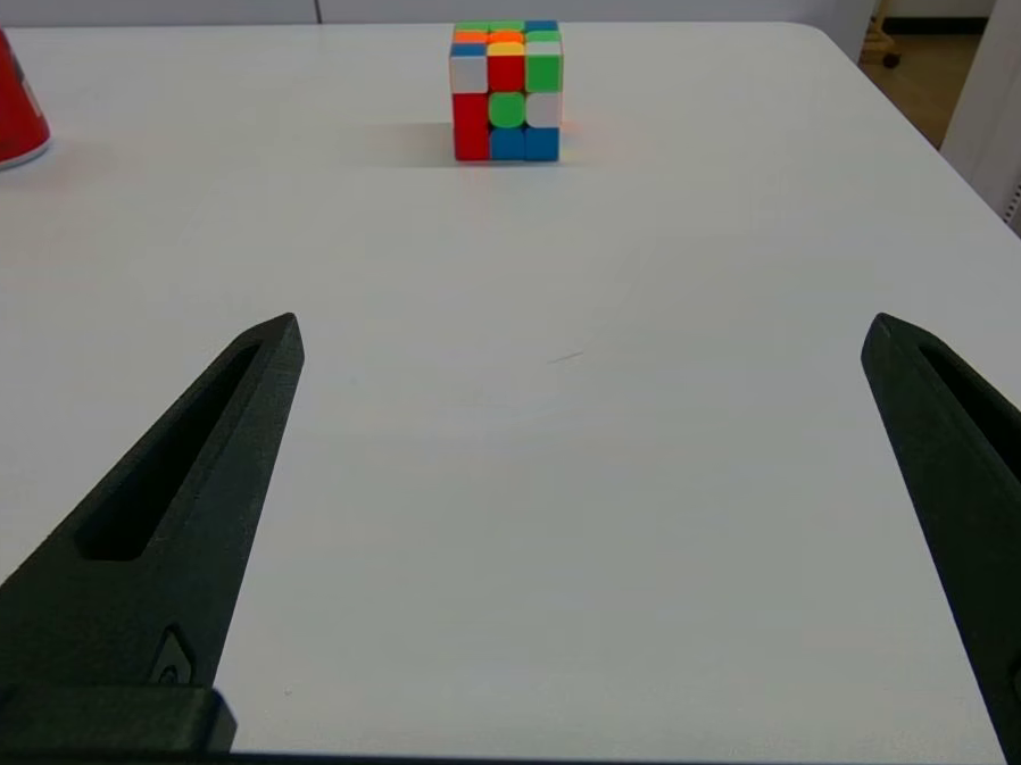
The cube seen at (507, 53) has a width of 6.1 centimetres.
